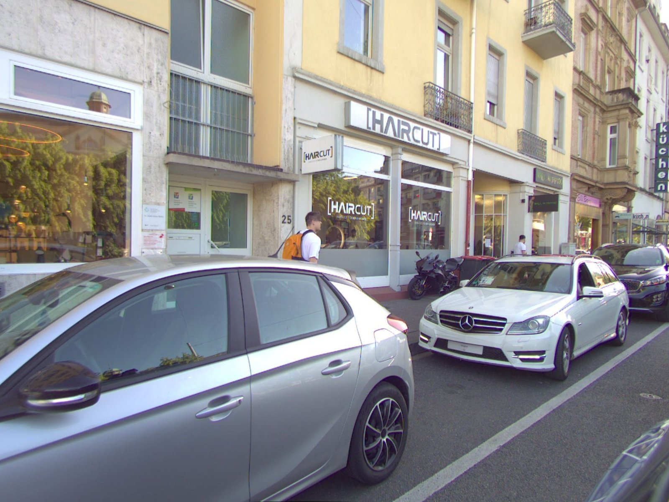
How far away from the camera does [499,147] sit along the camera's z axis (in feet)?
45.4

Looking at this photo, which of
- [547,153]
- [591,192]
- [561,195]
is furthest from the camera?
[591,192]

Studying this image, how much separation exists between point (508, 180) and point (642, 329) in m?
8.59

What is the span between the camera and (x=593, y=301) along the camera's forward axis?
588 cm

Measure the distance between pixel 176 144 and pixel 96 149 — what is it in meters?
2.72

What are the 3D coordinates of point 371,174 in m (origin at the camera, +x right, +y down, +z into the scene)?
(0.83, -1.72, 9.73)

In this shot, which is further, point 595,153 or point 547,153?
point 595,153

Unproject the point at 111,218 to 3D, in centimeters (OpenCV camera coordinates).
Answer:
(-398, -55, 708)

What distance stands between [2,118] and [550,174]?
1755 cm

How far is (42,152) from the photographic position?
36.2ft

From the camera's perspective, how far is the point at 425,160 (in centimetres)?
1129

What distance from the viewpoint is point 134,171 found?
5786 mm

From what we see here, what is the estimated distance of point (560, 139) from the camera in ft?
60.7

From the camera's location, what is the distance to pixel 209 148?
7.51m

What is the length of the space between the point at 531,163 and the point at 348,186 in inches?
265

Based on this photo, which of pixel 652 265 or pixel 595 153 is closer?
pixel 652 265

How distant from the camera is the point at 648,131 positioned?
96.8ft

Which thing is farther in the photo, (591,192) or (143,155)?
(591,192)

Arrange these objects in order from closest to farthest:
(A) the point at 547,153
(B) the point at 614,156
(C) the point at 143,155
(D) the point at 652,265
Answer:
(C) the point at 143,155 → (D) the point at 652,265 → (A) the point at 547,153 → (B) the point at 614,156

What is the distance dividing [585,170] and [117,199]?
67.4ft

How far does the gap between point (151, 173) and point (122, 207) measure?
108 cm

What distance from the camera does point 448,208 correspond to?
12.6m

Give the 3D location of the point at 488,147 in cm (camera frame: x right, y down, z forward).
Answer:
(479, -314, 1340)
